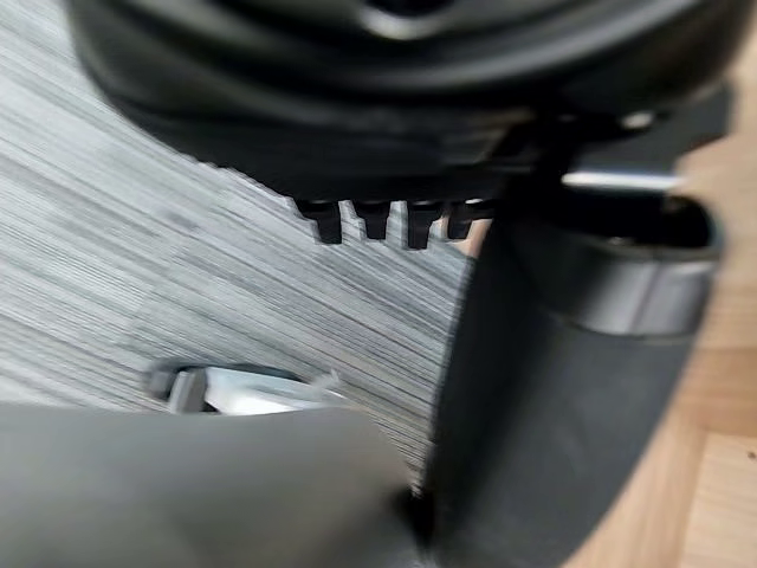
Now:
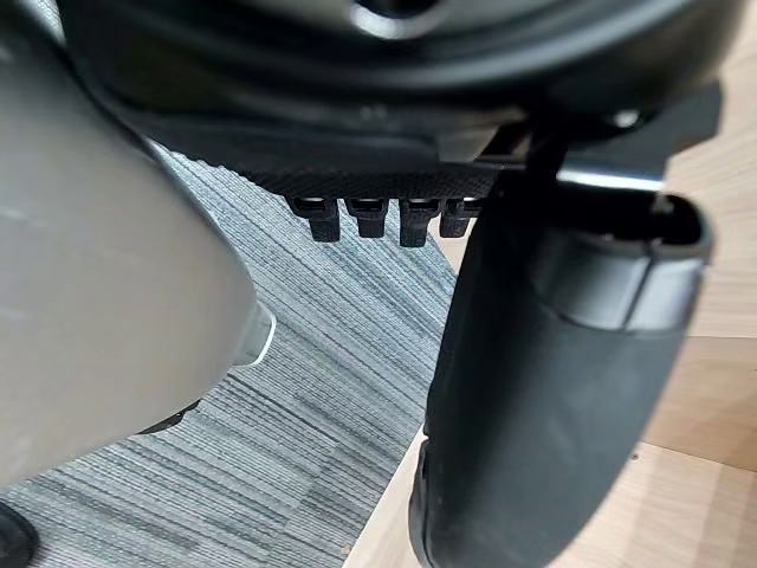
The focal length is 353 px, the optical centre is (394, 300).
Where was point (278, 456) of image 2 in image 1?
hidden
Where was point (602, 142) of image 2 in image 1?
on the gripper
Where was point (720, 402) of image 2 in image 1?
out of view
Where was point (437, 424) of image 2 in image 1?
on the gripper
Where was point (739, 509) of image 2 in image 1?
out of view
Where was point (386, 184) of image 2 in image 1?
on the gripper
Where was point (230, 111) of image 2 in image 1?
on the gripper
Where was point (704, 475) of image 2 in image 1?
out of view
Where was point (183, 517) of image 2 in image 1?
out of view
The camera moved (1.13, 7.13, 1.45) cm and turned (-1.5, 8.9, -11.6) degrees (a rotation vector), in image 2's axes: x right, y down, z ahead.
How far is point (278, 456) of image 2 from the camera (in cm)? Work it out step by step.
Match in image 1: hidden, so can't triangulate
Estimated depth ≈ 49.0 cm
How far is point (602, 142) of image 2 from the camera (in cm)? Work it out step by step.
Match in image 1: it moves with the camera, so can't triangulate
Estimated depth ≈ 4.6 cm
